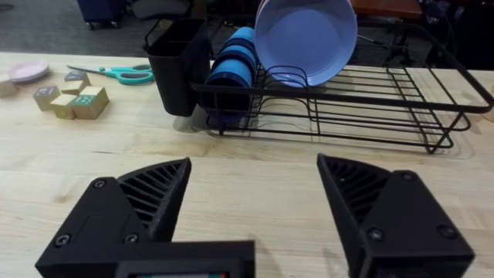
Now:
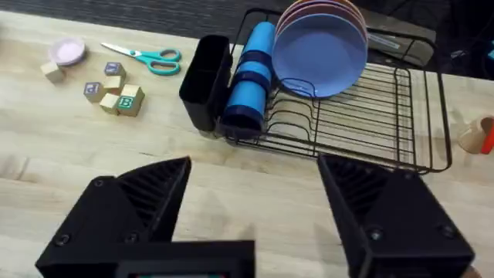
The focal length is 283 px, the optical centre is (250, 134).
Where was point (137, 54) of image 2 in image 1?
[106, 70]
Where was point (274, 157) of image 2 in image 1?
[270, 145]
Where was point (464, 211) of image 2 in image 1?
out of view
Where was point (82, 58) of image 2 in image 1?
[43, 76]
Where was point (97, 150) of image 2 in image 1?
[36, 152]
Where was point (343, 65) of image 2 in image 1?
[333, 45]
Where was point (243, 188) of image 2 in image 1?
[233, 178]
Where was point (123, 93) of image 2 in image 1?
[83, 93]
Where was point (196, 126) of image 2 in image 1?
[168, 108]
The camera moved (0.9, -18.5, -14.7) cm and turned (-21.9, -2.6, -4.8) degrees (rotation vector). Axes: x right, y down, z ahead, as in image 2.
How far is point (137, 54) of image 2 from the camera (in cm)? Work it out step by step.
Same point in image 1: (106, 70)
Lens distortion: small
Without the rotation = (106, 70) rotated by (21.9, 2.6, 4.8) degrees = (108, -73)
Shift in y = -73 − 54 = -127 px
Pixels from centre = -73 − 134 = -207 px
Depth = (focal length × move down − pixels from centre × move ahead) ÷ shift = (283 × (-18.5) − (-207) × (-14.7)) ÷ (-127) = (-5235.5 − 3042.9) ÷ (-127) = -8278.4 ÷ (-127) = 65.2 cm
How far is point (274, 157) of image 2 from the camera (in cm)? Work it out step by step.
Same point in image 1: (270, 145)
Lens distortion: small
Without the rotation = (270, 145) rotated by (21.9, 2.6, 4.8) degrees = (288, 35)
Shift in y = 35 − 157 = -122 px
Pixels from centre = 35 − 134 = -99 px
Depth = (focal length × move down − pixels from centre × move ahead) ÷ shift = (283 × (-18.5) − (-99) × (-14.7)) ÷ (-122) = (-5235.5 − 1455.3) ÷ (-122) = -6690.8 ÷ (-122) = 54.8 cm
